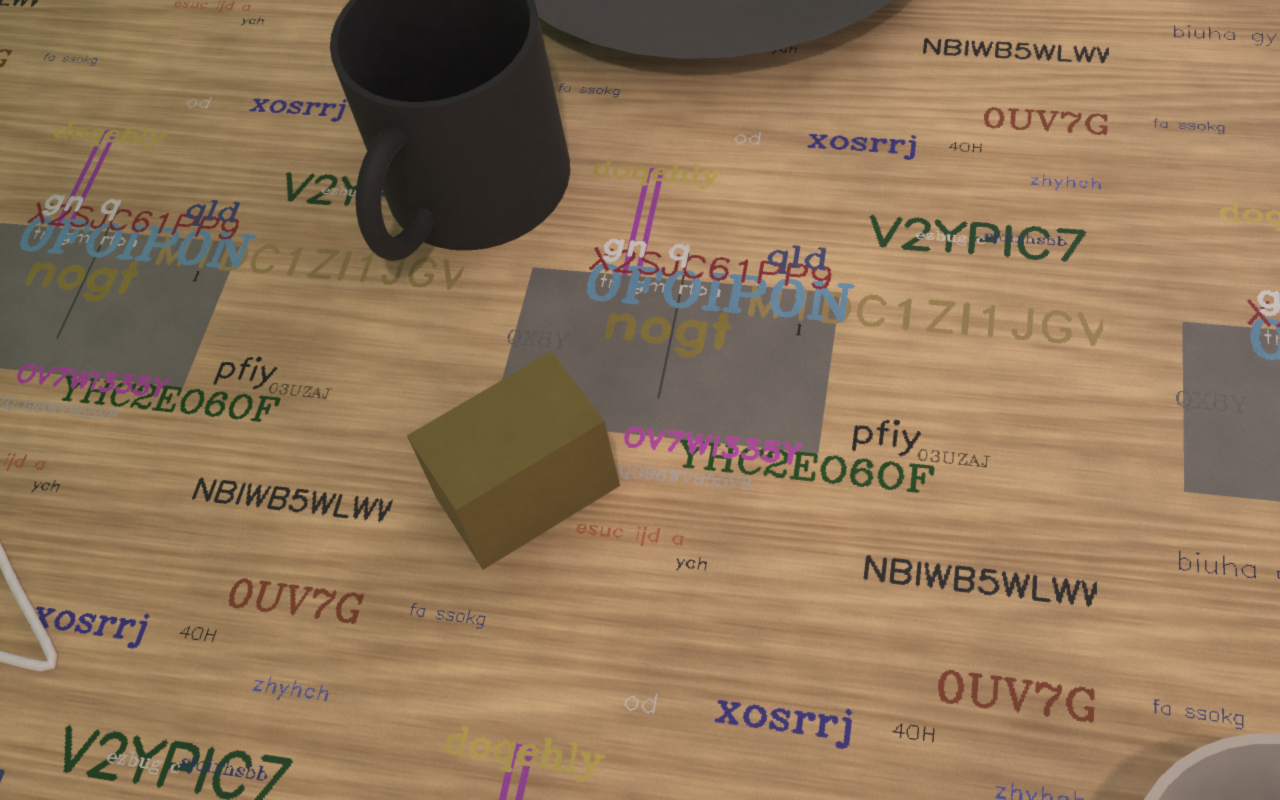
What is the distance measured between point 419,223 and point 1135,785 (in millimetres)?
353

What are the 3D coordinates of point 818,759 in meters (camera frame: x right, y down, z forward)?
(0.061, 0.124, 0.501)

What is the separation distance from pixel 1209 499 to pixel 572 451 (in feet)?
0.773

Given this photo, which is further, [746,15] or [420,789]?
[746,15]

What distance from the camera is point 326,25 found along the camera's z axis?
0.724m

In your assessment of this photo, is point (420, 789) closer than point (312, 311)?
Yes

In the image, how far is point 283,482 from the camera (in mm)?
584

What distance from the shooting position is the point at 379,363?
0.610 metres

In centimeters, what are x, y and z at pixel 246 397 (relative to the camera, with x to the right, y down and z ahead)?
(-16.4, -0.1, 60.8)

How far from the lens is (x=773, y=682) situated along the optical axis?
517 millimetres

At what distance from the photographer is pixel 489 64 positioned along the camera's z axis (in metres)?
0.654

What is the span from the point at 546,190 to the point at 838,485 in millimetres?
186

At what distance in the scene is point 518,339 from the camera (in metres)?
0.609

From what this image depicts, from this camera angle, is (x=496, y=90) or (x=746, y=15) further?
(x=746, y=15)

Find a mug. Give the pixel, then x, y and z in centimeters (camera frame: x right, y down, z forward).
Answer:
(459,144), at (-7.2, -10.2, 58.1)

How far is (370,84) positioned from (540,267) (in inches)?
4.24

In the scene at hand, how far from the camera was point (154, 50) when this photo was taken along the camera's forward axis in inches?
28.66

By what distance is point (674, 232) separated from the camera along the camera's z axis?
63.1 cm
